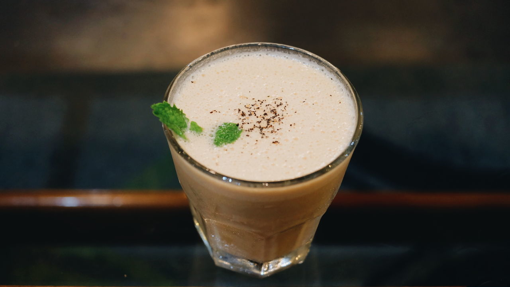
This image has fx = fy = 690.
[INFO] distance camera to the glass rim: 290 millimetres.
[INFO] true width of the glass rim: 88 millimetres.
[INFO] the clear glass tumbler/the faceted glass bottom farther from lens: The faceted glass bottom.
[INFO] the clear glass tumbler end-to-end length: 109 millimetres.
